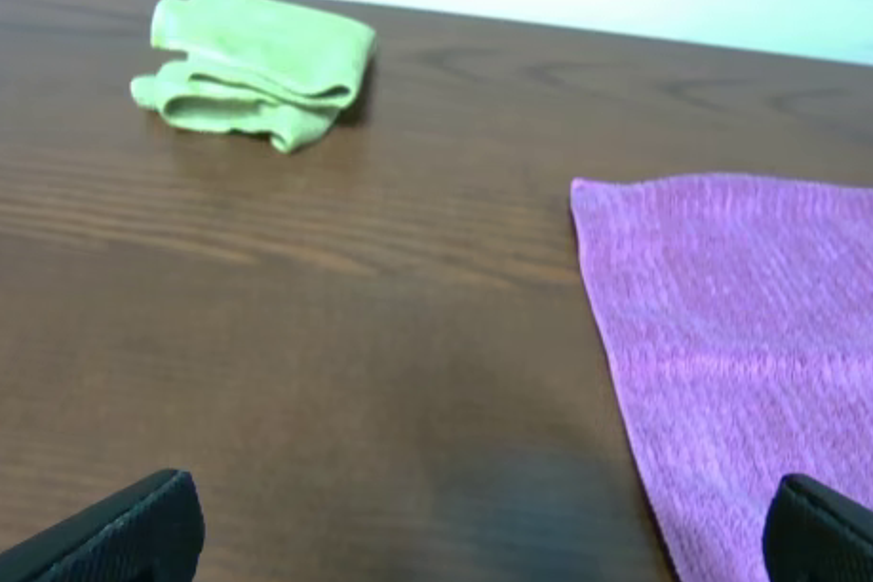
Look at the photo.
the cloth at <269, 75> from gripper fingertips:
348 millimeters
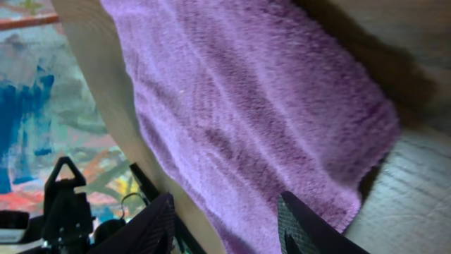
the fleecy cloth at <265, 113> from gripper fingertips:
60 millimeters
